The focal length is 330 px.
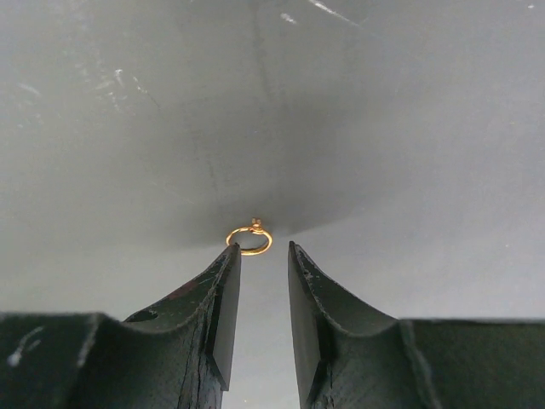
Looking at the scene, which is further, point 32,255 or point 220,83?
point 32,255

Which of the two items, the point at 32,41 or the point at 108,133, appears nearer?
the point at 32,41

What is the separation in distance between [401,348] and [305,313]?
0.181 feet

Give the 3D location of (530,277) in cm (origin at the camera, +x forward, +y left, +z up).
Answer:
(22.8, -17.8, -4.8)

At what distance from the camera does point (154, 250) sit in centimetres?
15.2

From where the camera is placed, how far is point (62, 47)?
9.8 cm

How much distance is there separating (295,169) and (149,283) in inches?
3.59

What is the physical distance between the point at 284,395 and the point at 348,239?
174 millimetres

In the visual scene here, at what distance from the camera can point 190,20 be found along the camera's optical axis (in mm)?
99

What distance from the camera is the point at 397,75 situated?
0.122 metres

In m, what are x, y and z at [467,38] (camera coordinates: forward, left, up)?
(0.118, -0.070, 0.060)

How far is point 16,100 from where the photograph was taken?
10.4 cm

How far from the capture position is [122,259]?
0.497ft

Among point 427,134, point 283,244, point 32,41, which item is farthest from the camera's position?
point 283,244

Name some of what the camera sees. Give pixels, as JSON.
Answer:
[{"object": "tiny gold ring", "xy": [249, 240]}]

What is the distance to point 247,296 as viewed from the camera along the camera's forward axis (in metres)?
0.184

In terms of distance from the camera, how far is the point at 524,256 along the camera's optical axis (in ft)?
0.691

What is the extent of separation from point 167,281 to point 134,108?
8.8cm
